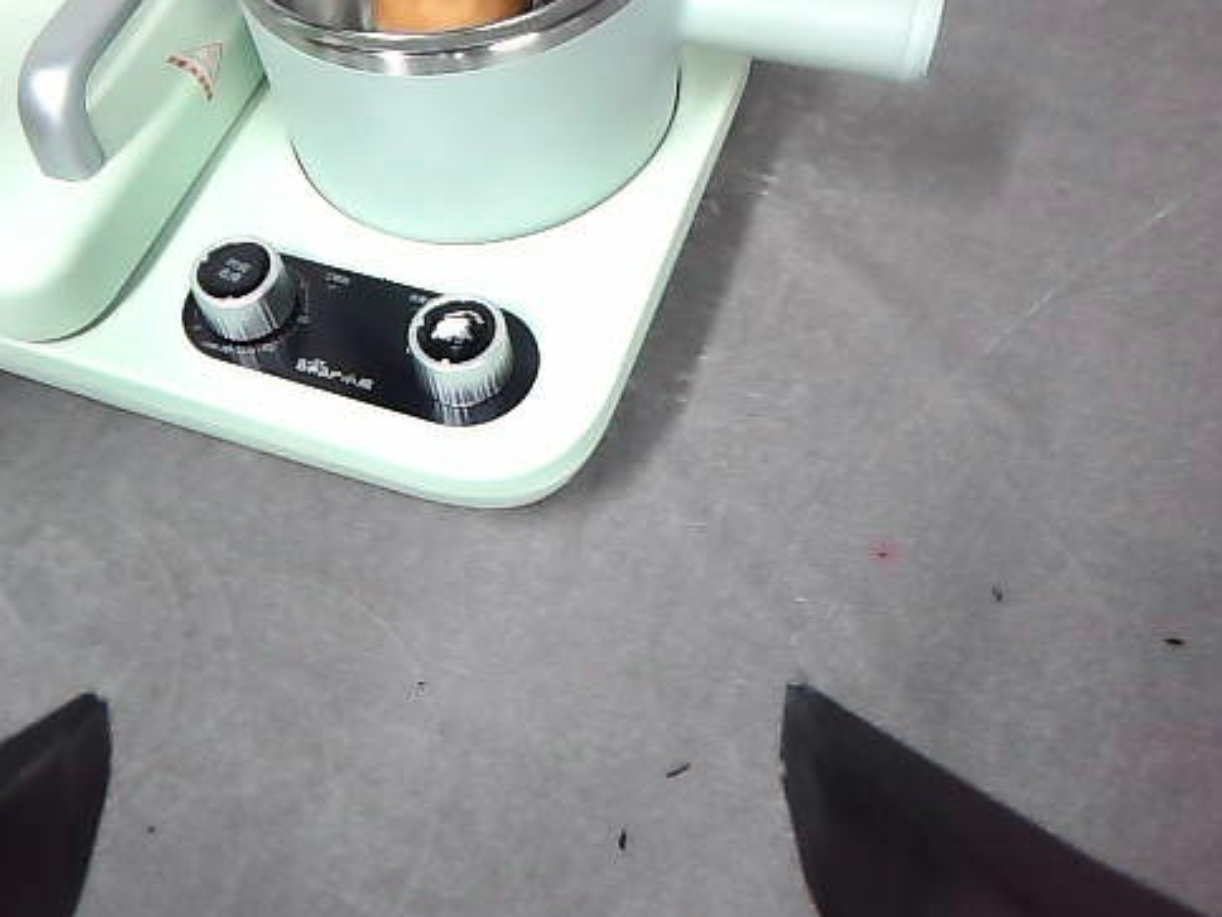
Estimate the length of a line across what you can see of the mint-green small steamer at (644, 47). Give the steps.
Physical size: about 21.6 cm
Edge pixels: (256, 47), (932, 47)
Size in the image = 932 - 256 = 676 px
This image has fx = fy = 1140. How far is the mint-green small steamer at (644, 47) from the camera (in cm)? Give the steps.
Depth = focal length * physical size / size in the image = 1140 * 21.6 / 676 = 36.4 cm
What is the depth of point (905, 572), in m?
0.388
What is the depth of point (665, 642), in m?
0.387
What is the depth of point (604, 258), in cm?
40.5
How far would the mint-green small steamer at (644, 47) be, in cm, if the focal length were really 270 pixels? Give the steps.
Depth = focal length * physical size / size in the image = 270 * 21.6 / 676 = 8.6 cm
